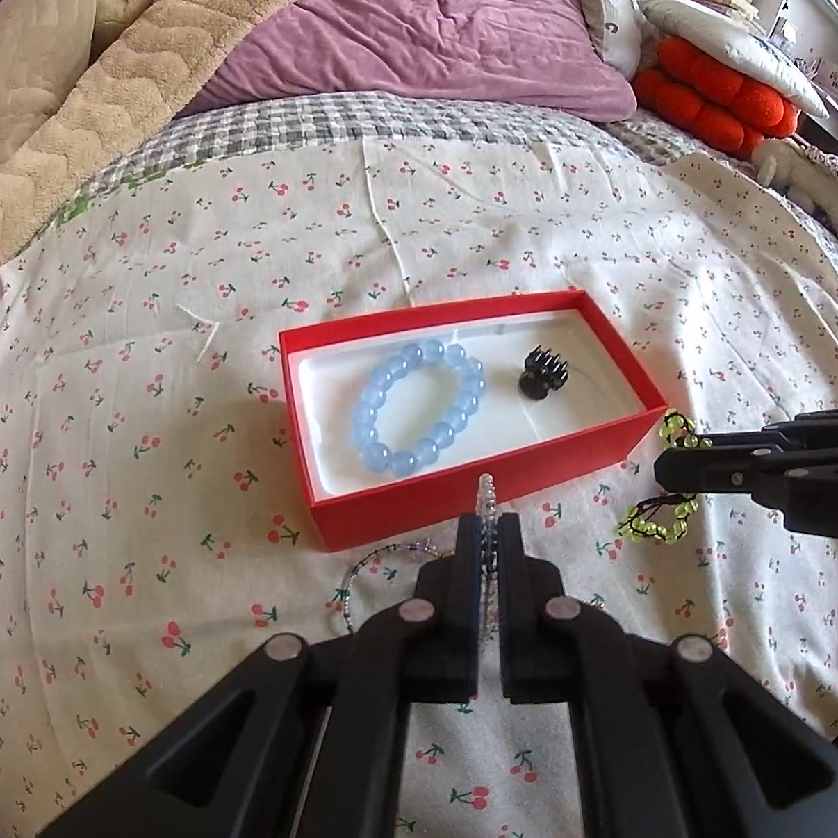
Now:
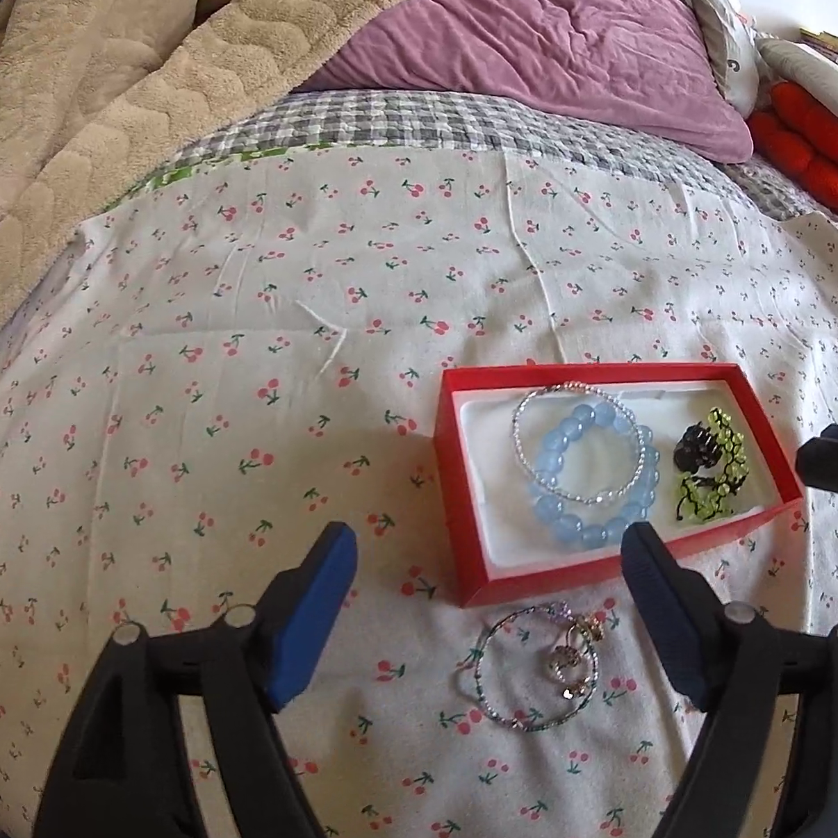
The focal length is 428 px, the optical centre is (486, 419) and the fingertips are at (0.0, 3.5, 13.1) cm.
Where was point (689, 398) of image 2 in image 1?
[536, 329]
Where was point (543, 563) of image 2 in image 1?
[357, 492]
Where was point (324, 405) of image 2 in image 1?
[199, 388]
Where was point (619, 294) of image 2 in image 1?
[475, 251]
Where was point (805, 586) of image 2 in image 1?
[700, 498]
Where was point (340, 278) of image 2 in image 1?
[212, 278]
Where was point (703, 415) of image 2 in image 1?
[547, 341]
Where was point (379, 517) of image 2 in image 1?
[244, 474]
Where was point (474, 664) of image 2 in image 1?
[342, 604]
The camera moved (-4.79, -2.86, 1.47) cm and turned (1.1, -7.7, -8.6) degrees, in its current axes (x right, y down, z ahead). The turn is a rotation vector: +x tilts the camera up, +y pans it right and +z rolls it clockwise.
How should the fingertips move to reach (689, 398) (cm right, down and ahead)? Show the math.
In image 1: (536, 329)
Lens distortion: too large to triangulate
Estimated depth ≈ 22.5 cm
Right of the camera ≈ 11.6 cm
Down from the camera ≈ -1.2 cm
From the fingertips = (right, down, depth) - fingertips = (11.6, -1.2, 22.5) - (0.0, 3.5, 13.1) = (11.6, -4.7, 9.4) cm
Between the fingers? no
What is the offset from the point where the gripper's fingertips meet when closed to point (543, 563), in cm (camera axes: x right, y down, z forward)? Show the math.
In image 1: (357, 492)
Lens distortion: small
Corrected for the turn = (357, 492) rotated by (-1.1, 7.7, 8.6) degrees = (407, 483)
Shift in x = 407 - 543 = -136 px
Pixels from centre = 407 - 486 = -79 px
Depth = (focal length * move right - pixels from centre * move ahead) / shift = (428 * (-4.79) - (-79) * 1.47) / (-136) = (-2050.12 - (-116.13)) / (-136) = -1933.99 / (-136) = 14.2 cm
Right of the camera ≈ 2.0 cm
Down from the camera ≈ 5.0 cm
From the fingertips = (right, down, depth) - fingertips = (2.0, 5.0, 14.2) - (0.0, 3.5, 13.1) = (2.0, 1.5, 1.1) cm
Between the fingers? maybe
